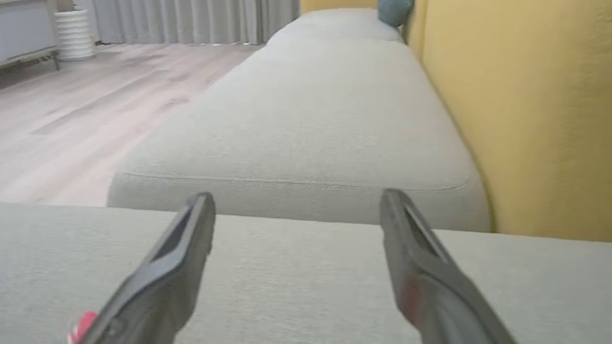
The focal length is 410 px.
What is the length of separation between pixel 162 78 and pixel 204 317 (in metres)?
2.54

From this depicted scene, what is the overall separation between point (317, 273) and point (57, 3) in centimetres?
370.8

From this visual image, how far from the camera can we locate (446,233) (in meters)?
0.41

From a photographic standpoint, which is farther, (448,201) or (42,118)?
(42,118)

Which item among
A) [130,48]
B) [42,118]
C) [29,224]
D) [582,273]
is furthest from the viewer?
[130,48]

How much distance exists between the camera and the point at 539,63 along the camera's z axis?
46.6 centimetres

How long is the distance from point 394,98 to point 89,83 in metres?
2.29

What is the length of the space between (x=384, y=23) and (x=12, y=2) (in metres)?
2.29

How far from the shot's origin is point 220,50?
11.216 feet

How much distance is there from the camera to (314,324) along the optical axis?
0.27m

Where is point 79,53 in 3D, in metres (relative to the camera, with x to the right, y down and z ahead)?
(-1.787, -0.940, 3.164)

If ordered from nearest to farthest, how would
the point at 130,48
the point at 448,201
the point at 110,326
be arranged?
1. the point at 110,326
2. the point at 448,201
3. the point at 130,48

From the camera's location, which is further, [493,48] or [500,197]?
[493,48]

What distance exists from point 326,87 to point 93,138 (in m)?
1.21

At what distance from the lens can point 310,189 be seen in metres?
0.55

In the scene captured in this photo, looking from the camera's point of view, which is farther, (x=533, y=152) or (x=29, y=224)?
(x=533, y=152)

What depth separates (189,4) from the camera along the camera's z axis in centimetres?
363.8

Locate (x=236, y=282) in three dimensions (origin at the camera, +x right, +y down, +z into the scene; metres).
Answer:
(-0.052, 0.083, 0.307)

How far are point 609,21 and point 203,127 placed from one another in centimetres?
54.2

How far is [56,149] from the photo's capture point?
1538 mm

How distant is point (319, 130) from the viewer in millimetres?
641

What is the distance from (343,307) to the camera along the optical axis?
0.28 meters

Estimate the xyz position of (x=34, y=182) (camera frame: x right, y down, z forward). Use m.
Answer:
(-0.879, 0.034, 1.292)
